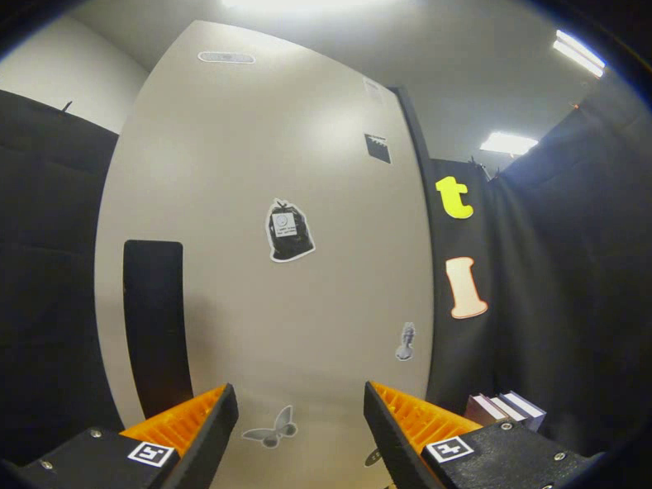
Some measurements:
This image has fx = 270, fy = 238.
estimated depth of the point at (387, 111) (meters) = 0.342
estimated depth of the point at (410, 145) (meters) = 0.353
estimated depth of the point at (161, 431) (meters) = 0.067
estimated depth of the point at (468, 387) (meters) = 0.769
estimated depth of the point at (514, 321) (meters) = 0.800
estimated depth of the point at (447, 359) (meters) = 0.830
